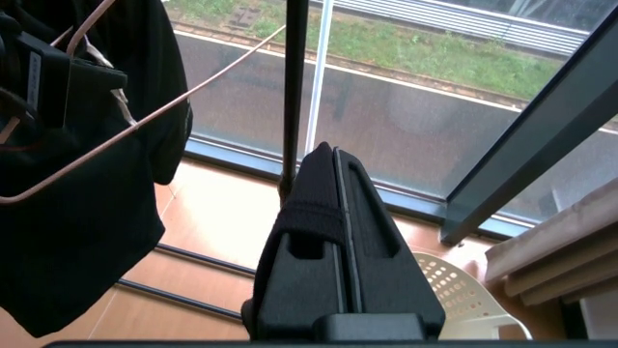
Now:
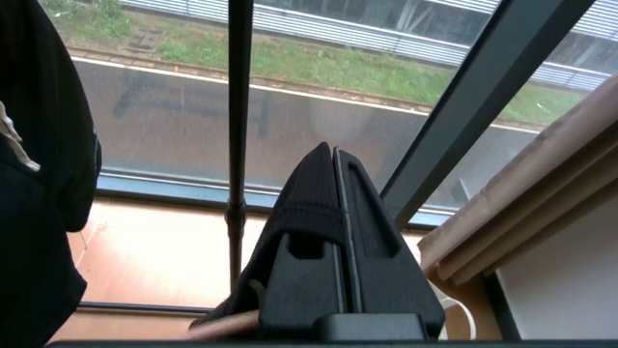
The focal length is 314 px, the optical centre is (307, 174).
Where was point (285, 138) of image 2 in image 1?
[358, 123]
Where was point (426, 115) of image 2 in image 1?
[519, 113]
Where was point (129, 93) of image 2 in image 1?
[220, 66]
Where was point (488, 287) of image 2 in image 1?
[566, 317]
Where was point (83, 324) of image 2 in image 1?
[162, 264]
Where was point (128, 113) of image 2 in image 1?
[217, 85]
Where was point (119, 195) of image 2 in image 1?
[202, 159]
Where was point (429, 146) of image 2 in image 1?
[515, 148]
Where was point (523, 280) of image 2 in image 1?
[616, 319]
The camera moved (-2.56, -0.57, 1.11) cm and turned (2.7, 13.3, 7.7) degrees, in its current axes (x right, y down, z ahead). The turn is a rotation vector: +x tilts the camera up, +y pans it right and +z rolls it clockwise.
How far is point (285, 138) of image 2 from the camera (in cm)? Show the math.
Match in image 1: (358, 123)
Lens distortion: small
Corrected for the turn = (358, 123) rotated by (-2.7, -13.3, -7.7) degrees = (279, 137)
Shift in x = 279 - 285 = -6 px, too small to triangulate
Depth ≈ 117.4 cm
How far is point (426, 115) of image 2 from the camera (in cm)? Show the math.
Match in image 1: (519, 113)
Lens distortion: small
Corrected for the turn = (519, 113) rotated by (-2.7, -13.3, -7.7) degrees = (417, 114)
Shift in x = 417 - 426 = -9 px, too small to triangulate
Depth ≈ 109.5 cm
